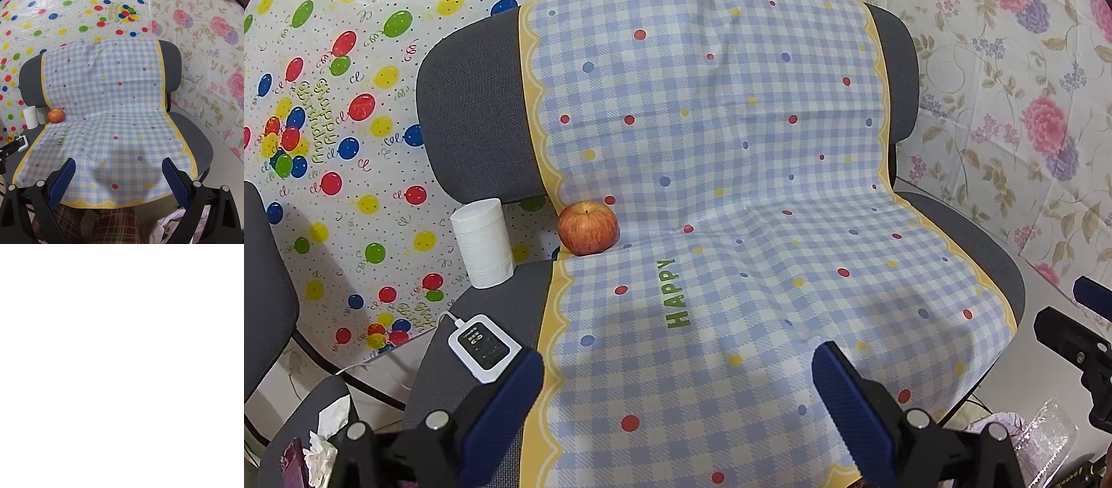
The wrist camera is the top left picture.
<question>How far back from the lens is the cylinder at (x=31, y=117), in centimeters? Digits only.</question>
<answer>43.6</answer>
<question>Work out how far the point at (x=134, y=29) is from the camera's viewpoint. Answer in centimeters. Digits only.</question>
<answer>57.9</answer>
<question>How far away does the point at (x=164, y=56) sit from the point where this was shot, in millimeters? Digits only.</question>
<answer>448</answer>
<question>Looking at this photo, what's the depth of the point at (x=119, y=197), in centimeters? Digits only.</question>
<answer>24.9</answer>
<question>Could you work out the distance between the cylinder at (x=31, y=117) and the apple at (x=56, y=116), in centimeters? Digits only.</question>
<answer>14.2</answer>
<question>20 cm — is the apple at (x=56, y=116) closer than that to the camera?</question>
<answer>nope</answer>
